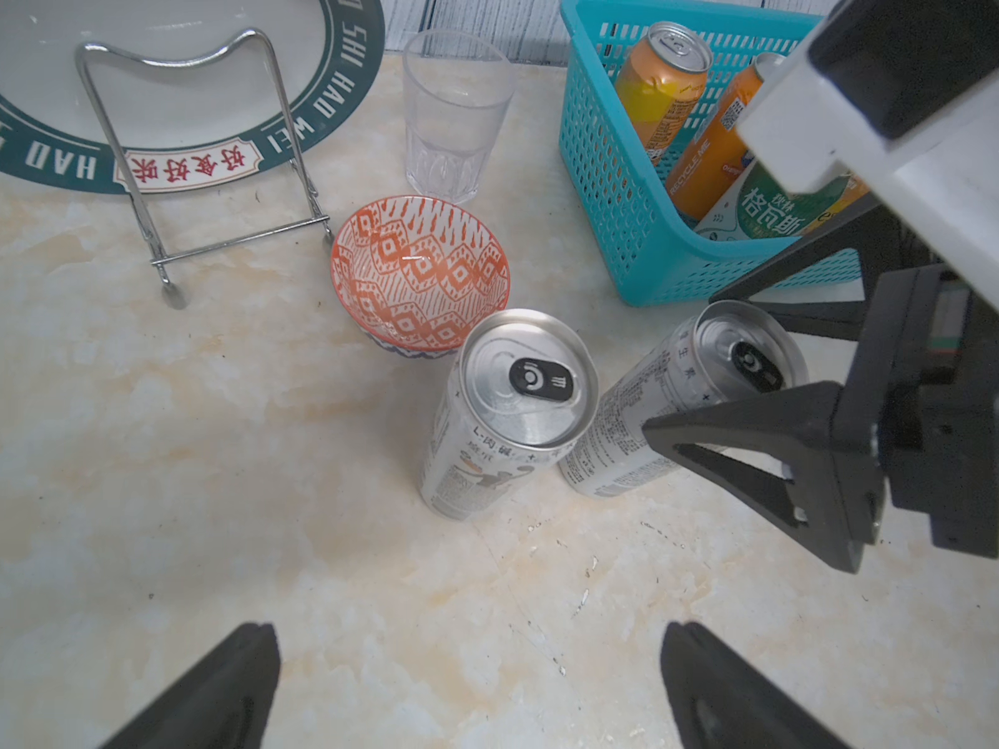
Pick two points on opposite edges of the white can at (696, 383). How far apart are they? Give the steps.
Real size ≈ 14.5 cm
Edges: (562, 472), (781, 328)
Size in the image = √((781 - 562)² + (472 - 328)²) = 262 px
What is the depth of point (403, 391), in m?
0.29
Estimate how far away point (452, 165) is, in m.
0.32
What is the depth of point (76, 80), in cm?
19.0
